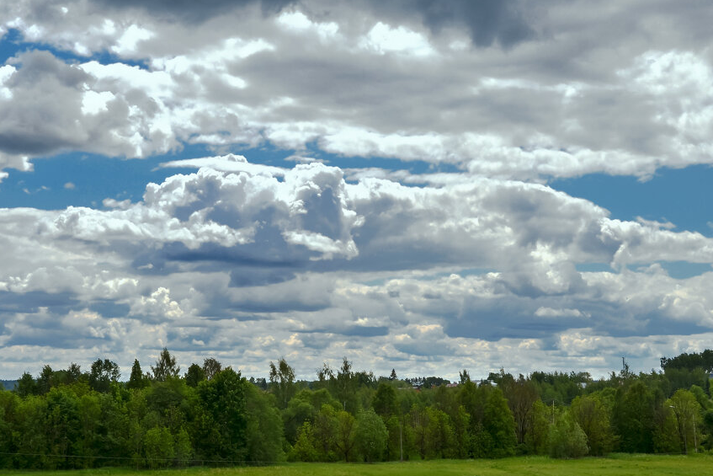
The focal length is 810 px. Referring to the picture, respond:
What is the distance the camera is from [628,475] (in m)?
73.5

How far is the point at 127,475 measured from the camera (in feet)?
235

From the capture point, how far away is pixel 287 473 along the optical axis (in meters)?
66.2

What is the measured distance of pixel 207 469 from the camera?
77141mm

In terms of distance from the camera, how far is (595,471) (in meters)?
78.6

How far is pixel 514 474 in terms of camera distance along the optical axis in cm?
7182

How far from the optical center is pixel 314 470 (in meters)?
75.0

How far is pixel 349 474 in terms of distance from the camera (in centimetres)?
6865
